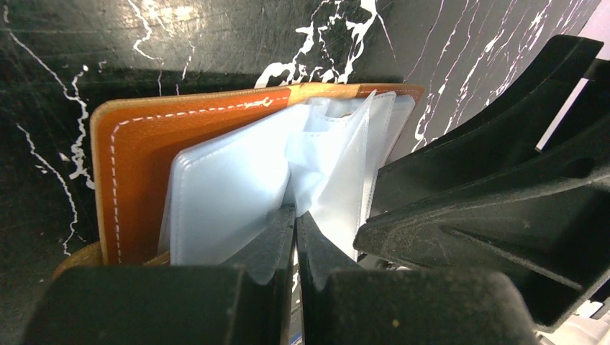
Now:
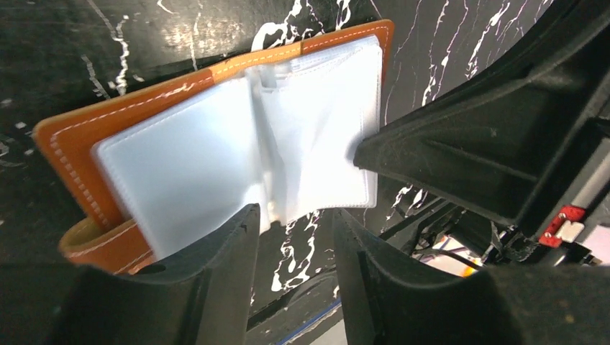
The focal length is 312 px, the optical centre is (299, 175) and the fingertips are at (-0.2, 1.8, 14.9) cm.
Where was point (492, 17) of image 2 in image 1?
[487, 44]
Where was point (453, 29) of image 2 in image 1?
[454, 57]
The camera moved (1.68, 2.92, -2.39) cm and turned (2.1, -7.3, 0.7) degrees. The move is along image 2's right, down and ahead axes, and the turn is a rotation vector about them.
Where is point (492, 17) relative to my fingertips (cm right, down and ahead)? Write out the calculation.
In image 1: (487, 44)
Lens distortion: small
With the camera's turn undone = (487, 44) rotated by (-2.1, 7.3, -0.7) degrees = (541, 43)
Disparity in x = 541 − 492 = 49 px
Pixels from centre = 541 − 299 = 242 px
Depth = (focal length × move right − pixels from centre × move ahead) ÷ disparity = (312 × 1.68 − 242 × (-2.39)) ÷ 49 = (524.16 − (-578.38)) ÷ 49 = 1102.54 ÷ 49 = 22.5 cm
Right of the camera ≈ 14.2 cm
Down from the camera ≈ -11.6 cm
From the fingertips = (right, down, depth) − fingertips = (14.2, -11.6, 22.5) − (-0.2, 1.8, 14.9) = (14.4, -13.4, 7.6) cm
Is that point where the fingertips would close? no
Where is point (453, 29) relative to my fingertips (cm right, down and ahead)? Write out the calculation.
In image 1: (454, 57)
Lens distortion: small
With the camera's turn undone = (454, 57) rotated by (-2.1, 7.3, -0.7) degrees = (503, 59)
Disparity in x = 503 − 453 = 50 px
Pixels from centre = 503 − 299 = 204 px
Depth = (focal length × move right − pixels from centre × move ahead) ÷ disparity = (312 × 1.68 − 204 × (-2.39)) ÷ 50 = (524.16 − (-487.56)) ÷ 50 = 1011.72 ÷ 50 = 20.2 cm
Right of the camera ≈ 10.1 cm
Down from the camera ≈ -9.6 cm
From the fingertips = (right, down, depth) − fingertips = (10.1, -9.6, 20.2) − (-0.2, 1.8, 14.9) = (10.3, -11.4, 5.3) cm
Is that point where the fingertips would close? no
